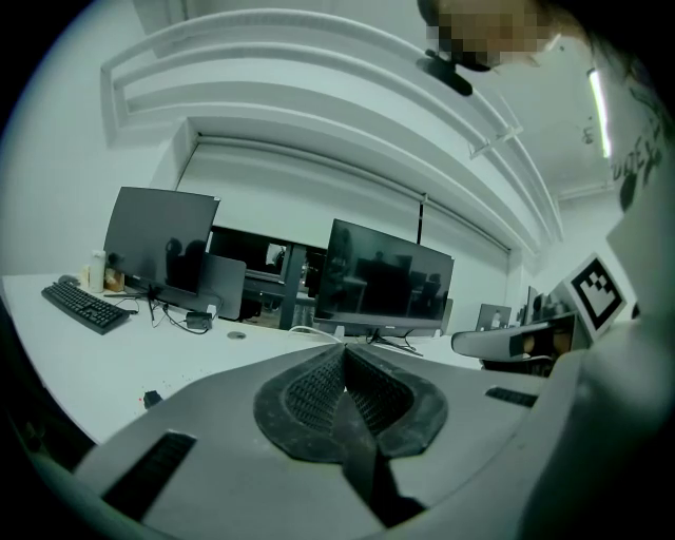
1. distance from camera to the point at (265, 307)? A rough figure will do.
Approximately 92cm.
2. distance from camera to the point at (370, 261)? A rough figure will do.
Approximately 55cm.
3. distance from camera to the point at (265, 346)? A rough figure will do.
Approximately 46cm.
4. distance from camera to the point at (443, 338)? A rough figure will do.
Approximately 82cm.
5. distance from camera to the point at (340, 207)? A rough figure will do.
Approximately 96cm.
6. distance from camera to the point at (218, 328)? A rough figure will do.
Approximately 47cm.
